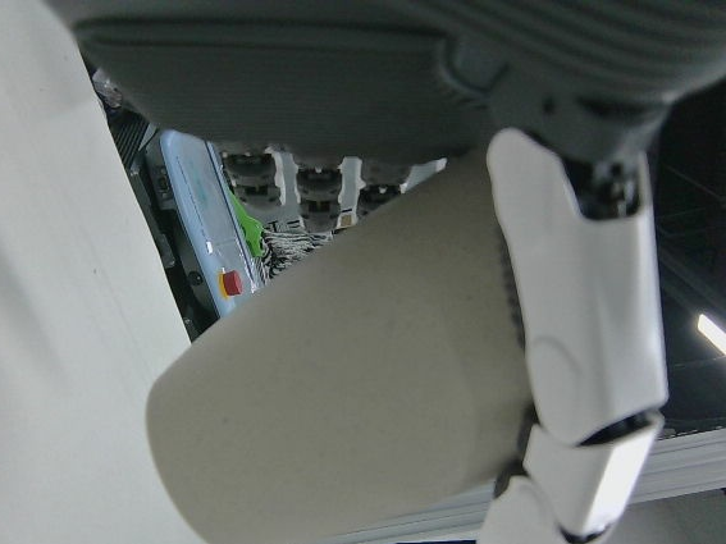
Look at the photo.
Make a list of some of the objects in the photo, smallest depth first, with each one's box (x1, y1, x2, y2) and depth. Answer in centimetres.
1. red emergency stop button: [219, 270, 243, 297]; 66.9 cm
2. light blue machine: [146, 131, 264, 317]; 67.6 cm

